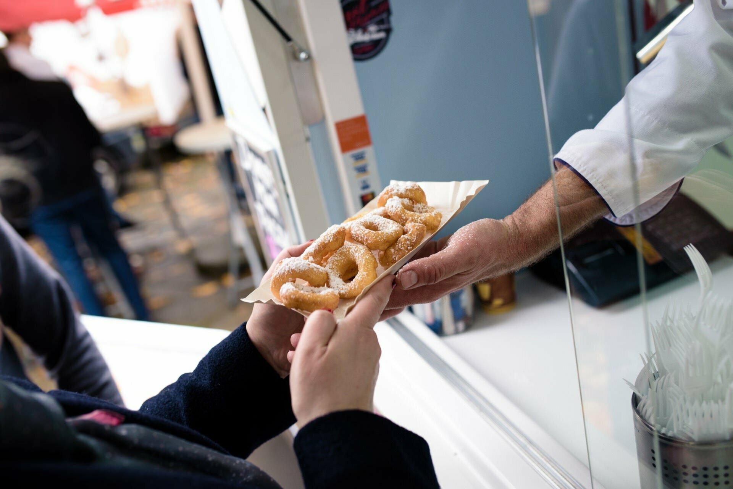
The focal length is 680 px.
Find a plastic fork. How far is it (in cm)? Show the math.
Pixel: (701, 274)
Opposite edges: (694, 245), (699, 314)
Span in pixels = sqrt((699 - 694)**2 + (314 - 245)**2) = 69 px
Real span ~ 5.3 cm
Distance from the camera = focal length * real span / span in pixels = 680 * 5.3 / 69 = 52.2 cm
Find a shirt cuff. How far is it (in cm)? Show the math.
Pixel: (607, 196)
Opposite edges: (555, 166), (660, 211)
Span in pixels = sqrt((660 - 555)**2 + (211 - 166)**2) = 114 px
Real span ~ 10.2 cm
Distance from the camera = focal length * real span / span in pixels = 680 * 10.2 / 114 = 60.8 cm
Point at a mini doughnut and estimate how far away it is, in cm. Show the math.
Pixel: (309, 297)
Opposite edges: (280, 293), (338, 300)
Span in pixels = sqrt((338 - 280)**2 + (300 - 293)**2) = 58 px
Real span ~ 5.2 cm
Distance from the camera = focal length * real span / span in pixels = 680 * 5.2 / 58 = 61.0 cm
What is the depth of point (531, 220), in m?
0.74
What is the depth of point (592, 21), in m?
0.53
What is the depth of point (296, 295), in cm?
59.8
